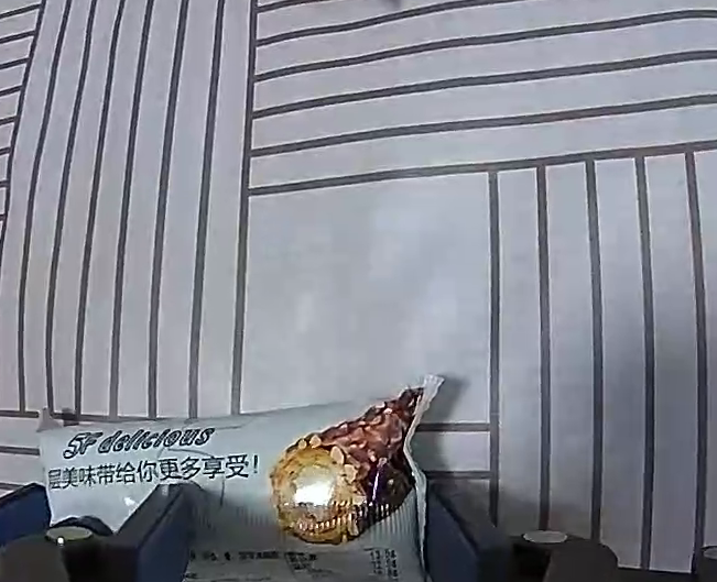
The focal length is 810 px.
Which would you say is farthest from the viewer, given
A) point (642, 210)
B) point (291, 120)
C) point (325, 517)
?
point (291, 120)

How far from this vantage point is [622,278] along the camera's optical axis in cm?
15.8

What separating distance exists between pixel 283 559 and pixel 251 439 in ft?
0.075

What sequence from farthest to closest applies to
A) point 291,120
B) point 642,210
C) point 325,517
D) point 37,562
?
point 291,120 > point 642,210 > point 325,517 > point 37,562

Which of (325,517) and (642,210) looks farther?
(642,210)

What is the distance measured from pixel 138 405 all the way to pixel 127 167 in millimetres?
62

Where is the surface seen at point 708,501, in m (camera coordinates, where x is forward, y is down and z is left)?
(0.144, 0.039, -0.067)

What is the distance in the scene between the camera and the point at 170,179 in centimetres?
20.0

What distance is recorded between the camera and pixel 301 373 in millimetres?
179

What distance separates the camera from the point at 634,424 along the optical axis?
0.152 m

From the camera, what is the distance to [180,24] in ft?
0.686

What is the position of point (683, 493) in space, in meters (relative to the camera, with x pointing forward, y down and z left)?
(0.146, 0.038, -0.063)

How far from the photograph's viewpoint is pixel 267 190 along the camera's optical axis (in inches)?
7.49

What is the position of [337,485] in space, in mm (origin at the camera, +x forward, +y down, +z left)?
(139, 33, 3)

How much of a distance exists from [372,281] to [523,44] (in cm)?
6.2

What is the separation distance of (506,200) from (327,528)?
0.250ft

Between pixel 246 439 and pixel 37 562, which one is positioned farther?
pixel 246 439

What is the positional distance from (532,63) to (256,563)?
4.65 inches

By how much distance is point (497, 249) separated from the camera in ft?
0.552

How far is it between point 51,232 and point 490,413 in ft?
0.413

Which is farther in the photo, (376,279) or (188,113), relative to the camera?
(188,113)

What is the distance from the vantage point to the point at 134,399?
192 millimetres

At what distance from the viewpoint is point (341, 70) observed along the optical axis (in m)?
0.189
